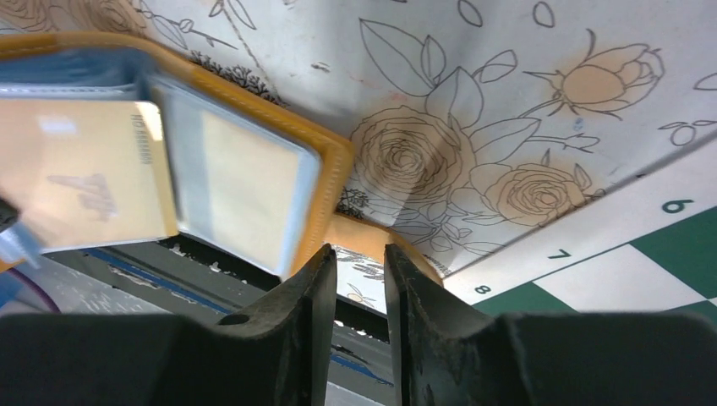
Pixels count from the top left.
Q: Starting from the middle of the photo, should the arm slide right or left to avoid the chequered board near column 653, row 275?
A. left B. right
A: A
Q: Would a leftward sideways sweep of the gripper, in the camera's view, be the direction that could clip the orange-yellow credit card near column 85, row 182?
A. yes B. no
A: A
